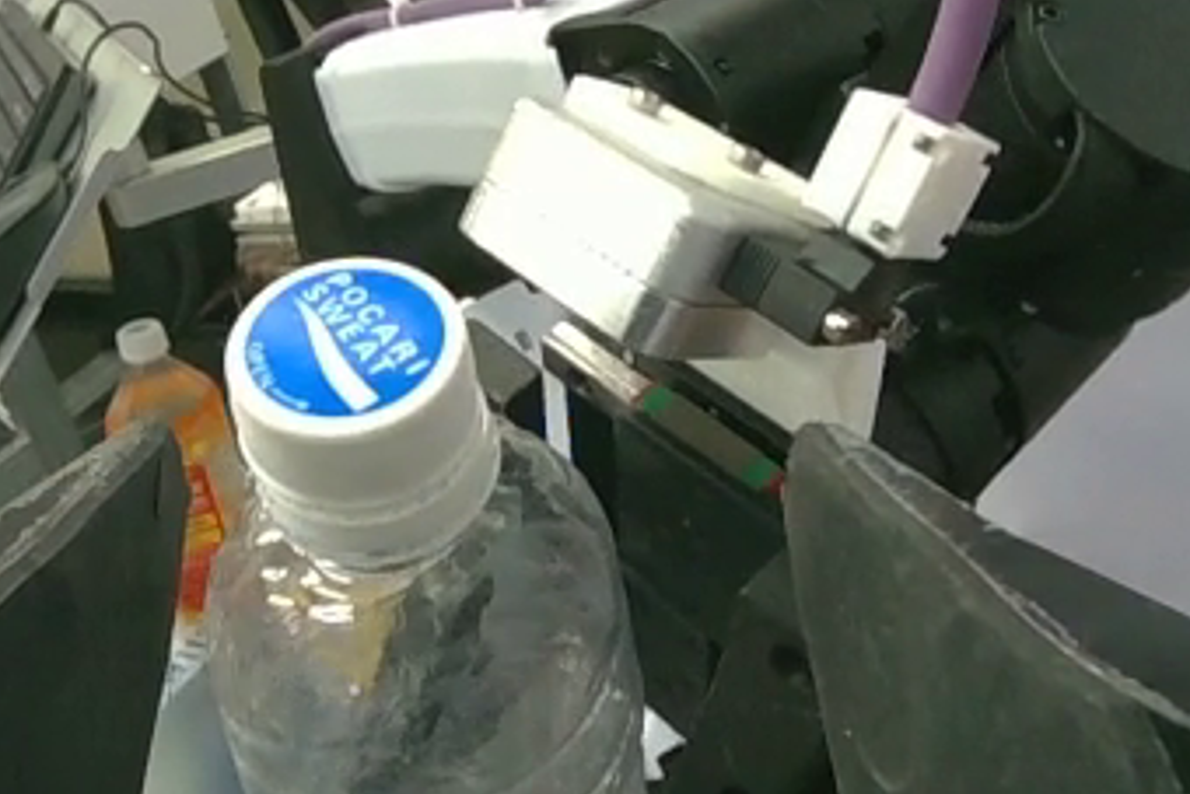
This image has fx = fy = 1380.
The width across the white cap at pixel (x=362, y=421) works out to 2.8 cm.
Straight-line distance, the bottle at pixel (x=425, y=669) to the white cap at pixel (x=362, y=421): 4.2 cm.
